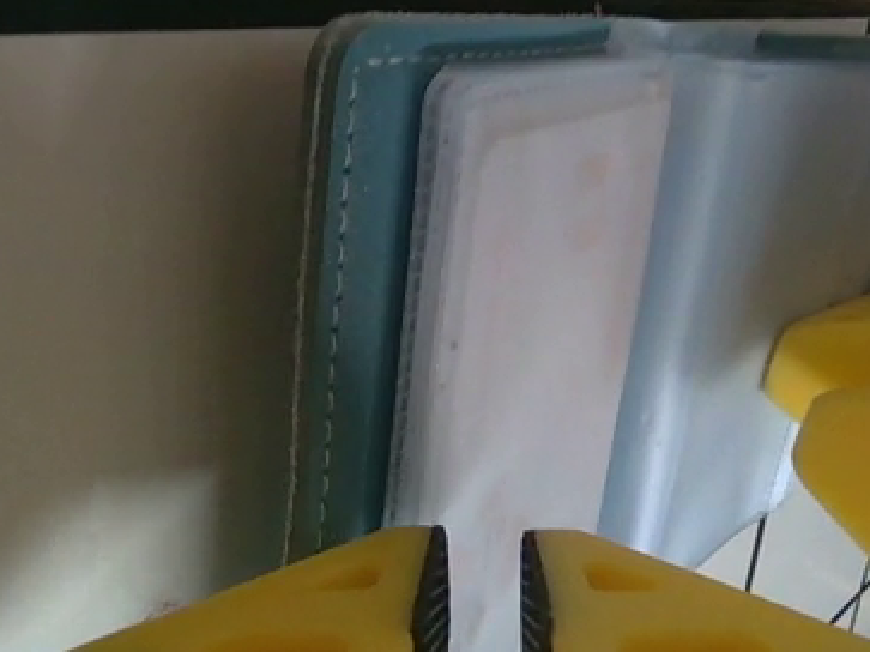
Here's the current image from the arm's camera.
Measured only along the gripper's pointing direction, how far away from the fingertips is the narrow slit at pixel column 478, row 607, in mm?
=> 13
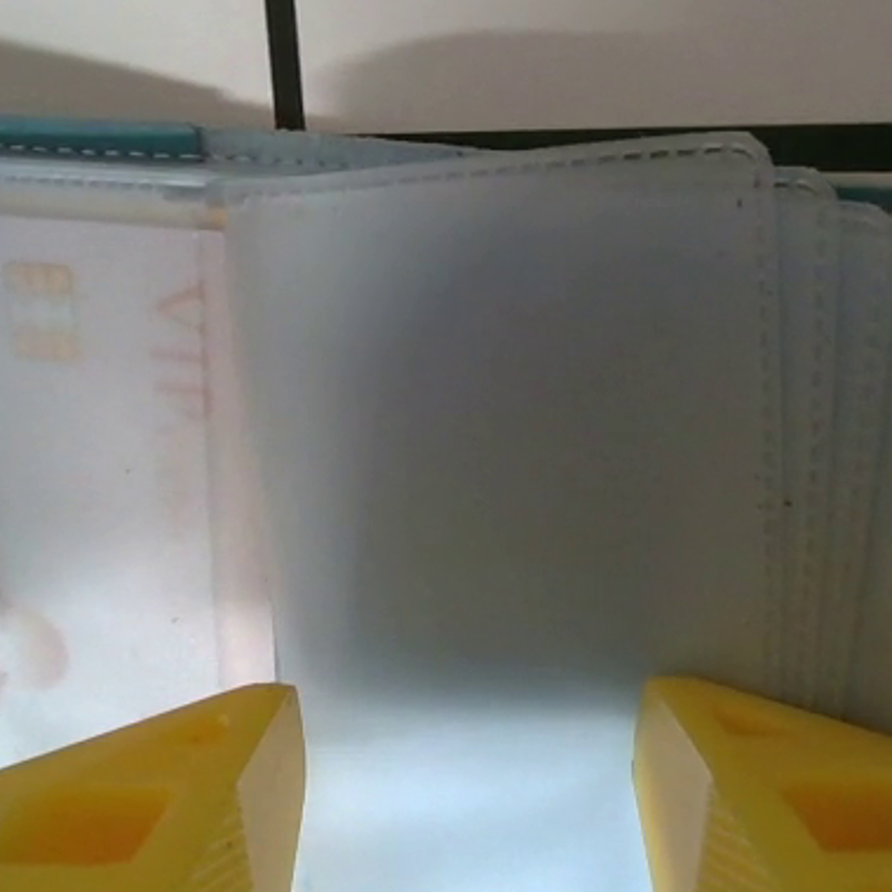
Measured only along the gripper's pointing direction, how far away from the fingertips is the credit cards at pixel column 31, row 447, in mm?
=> 28
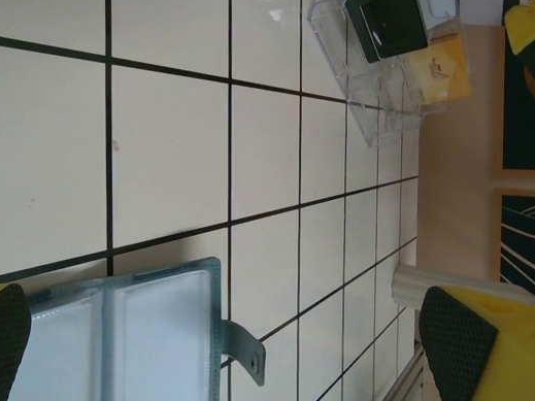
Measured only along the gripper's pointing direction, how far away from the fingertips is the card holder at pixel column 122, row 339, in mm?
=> 70
